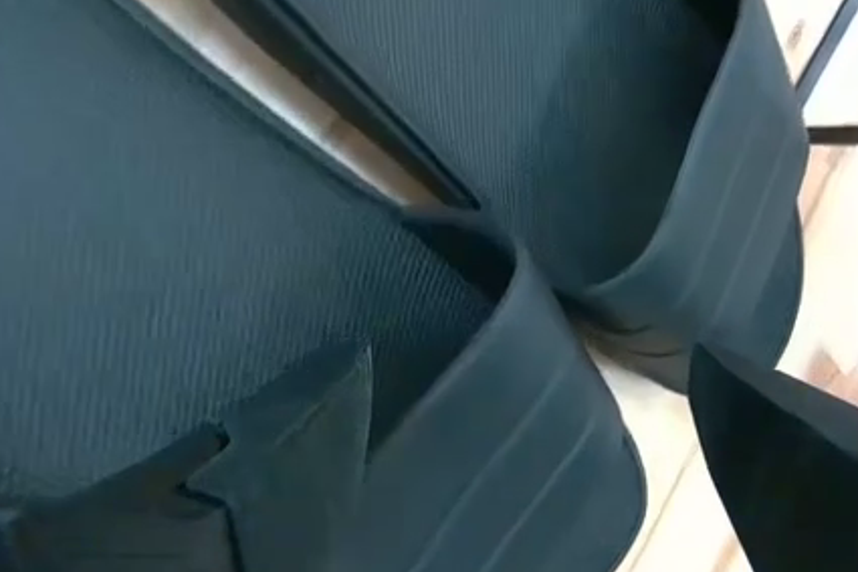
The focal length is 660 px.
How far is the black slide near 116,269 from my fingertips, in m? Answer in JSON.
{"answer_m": 0.079}
